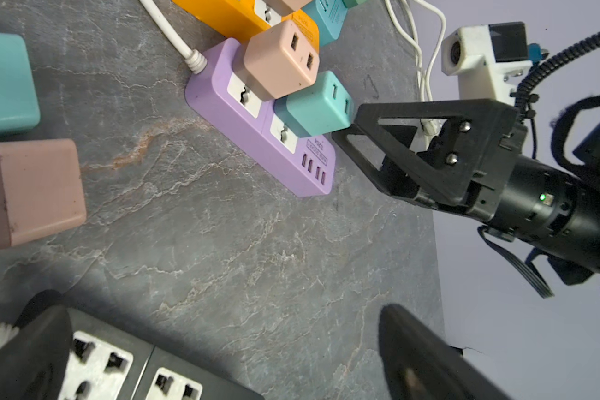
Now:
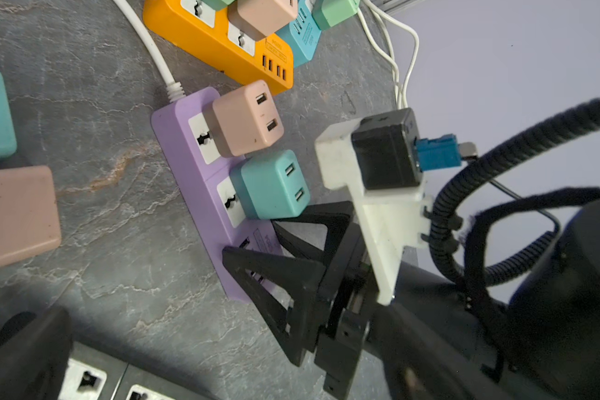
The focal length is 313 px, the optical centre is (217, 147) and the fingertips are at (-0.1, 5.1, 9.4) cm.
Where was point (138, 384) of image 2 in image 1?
[164, 366]
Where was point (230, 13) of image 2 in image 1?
out of view
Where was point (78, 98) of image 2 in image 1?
[100, 71]
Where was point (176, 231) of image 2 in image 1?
[199, 213]
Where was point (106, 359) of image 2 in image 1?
[132, 340]
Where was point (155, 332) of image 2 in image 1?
[178, 315]
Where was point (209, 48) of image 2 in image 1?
[235, 21]
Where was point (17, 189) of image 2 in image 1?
[42, 162]
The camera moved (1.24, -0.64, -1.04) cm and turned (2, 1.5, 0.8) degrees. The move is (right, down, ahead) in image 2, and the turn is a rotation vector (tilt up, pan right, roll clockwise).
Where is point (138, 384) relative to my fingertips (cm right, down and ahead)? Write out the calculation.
Same point in image 1: (164, 366)
Lens distortion: small
With the camera's turn undone = (164, 366) rotated by (-2, -1.5, -0.8) degrees = (157, 385)
Disparity in x = 157 − 138 = 19 px
Pixels from centre = 157 − 217 = -60 px
Depth = (focal length × move right − pixels from centre × move ahead) ÷ disparity = (313 × 1.24 − (-60) × (-1.04)) ÷ 19 = (388.12 − 62.4) ÷ 19 = 325.72 ÷ 19 = 17.1 cm
Right of the camera ≈ -4.4 cm
Down from the camera ≈ 12.1 cm
From the fingertips = (right, down, depth) − fingertips = (-4.4, 12.1, 17.1) − (-0.1, 5.1, 9.4) = (-4.3, 7.0, 7.7) cm
Between the fingers? no
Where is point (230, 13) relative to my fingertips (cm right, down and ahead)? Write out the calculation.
Same point in image 1: out of view, so can't triangulate
Estimated depth ≈ 26.5 cm
Right of the camera ≈ 1.1 cm
Down from the camera ≈ -10.6 cm
From the fingertips = (right, down, depth) − fingertips = (1.1, -10.6, 26.5) − (-0.1, 5.1, 9.4) = (1.2, -15.7, 17.1) cm
Between the fingers? no
